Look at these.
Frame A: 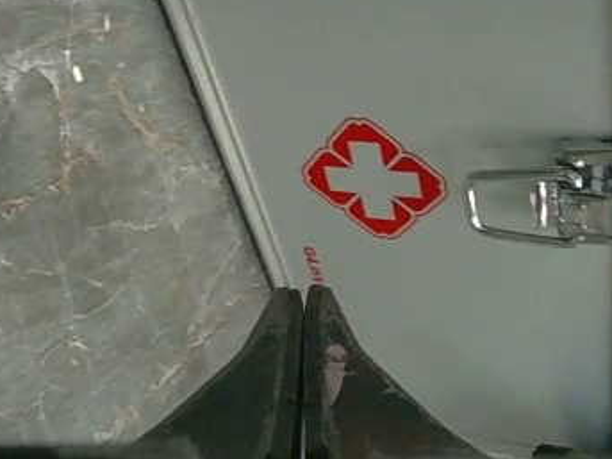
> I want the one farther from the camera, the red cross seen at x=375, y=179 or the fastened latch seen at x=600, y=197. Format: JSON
{"result": "red cross"}
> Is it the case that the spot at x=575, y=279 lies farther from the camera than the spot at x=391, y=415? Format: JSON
{"result": true}
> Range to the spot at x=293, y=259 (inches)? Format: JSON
{"result_in": 9.7}
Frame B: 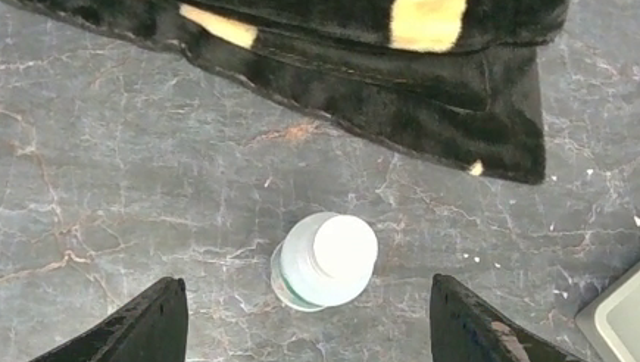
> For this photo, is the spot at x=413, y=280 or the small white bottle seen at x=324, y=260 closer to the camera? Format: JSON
{"result": "small white bottle seen at x=324, y=260"}
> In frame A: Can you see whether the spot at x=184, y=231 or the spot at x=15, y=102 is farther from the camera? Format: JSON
{"result": "spot at x=184, y=231"}
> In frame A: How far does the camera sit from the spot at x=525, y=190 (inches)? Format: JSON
{"result_in": 7.2}
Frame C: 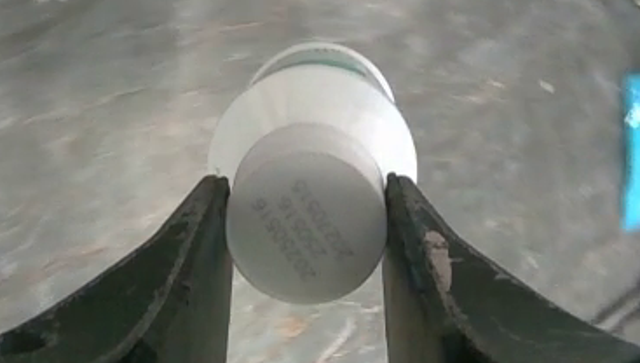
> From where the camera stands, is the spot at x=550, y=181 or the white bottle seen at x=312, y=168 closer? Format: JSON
{"result": "white bottle seen at x=312, y=168"}
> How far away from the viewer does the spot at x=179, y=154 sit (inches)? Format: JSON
{"result_in": 12.1}
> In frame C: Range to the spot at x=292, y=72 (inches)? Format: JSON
{"result_in": 6.3}
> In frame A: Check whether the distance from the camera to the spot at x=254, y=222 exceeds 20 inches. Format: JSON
{"result": false}
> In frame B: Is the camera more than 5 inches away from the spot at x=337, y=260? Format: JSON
{"result": true}
